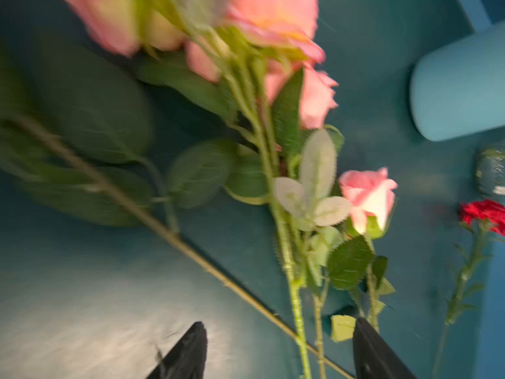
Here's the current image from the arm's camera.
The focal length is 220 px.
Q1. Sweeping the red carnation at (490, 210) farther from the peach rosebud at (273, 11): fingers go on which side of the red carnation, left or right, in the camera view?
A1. Left

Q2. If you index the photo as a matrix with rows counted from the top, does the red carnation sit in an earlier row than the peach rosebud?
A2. No

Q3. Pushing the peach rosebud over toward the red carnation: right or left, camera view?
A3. Right

